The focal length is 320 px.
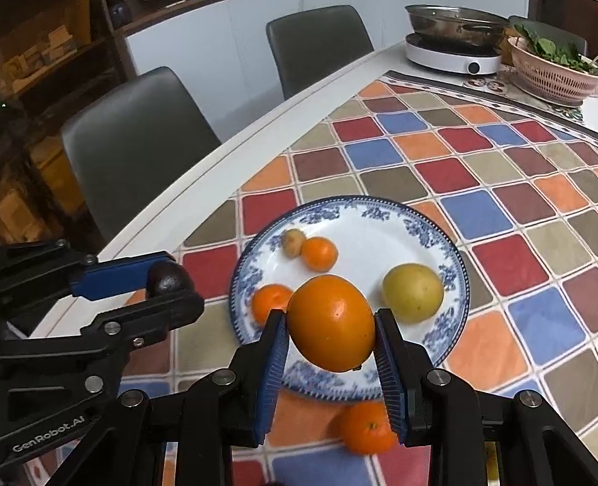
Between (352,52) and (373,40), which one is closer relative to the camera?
(352,52)

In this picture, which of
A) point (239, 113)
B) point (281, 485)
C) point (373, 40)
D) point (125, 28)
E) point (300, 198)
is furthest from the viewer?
point (373, 40)

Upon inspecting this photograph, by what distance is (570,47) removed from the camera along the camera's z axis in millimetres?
434

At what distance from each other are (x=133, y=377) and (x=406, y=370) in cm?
28.1

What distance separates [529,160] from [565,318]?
25.6 centimetres

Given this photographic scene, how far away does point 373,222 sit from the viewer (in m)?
0.321

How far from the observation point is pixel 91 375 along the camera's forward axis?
8.3cm

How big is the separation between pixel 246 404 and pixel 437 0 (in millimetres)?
1984

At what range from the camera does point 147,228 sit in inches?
15.65

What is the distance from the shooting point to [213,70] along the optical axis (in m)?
0.919

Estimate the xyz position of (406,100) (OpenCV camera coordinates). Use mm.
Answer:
(195, -264, 517)

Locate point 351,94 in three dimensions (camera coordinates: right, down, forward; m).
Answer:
(0.098, -0.288, 0.560)

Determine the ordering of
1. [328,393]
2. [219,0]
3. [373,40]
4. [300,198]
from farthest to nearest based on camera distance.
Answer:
[373,40]
[219,0]
[300,198]
[328,393]

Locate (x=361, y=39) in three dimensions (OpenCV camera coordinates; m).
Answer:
(0.184, -0.644, 0.836)

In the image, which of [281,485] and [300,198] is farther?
[300,198]

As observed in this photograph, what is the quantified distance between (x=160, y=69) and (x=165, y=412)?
87.6cm

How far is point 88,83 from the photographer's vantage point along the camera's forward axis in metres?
0.875

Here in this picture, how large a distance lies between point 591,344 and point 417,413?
272 mm

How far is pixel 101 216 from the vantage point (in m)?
0.681

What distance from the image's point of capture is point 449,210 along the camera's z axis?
323 millimetres

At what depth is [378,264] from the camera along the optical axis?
29.1 cm

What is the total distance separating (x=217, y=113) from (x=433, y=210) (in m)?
0.916
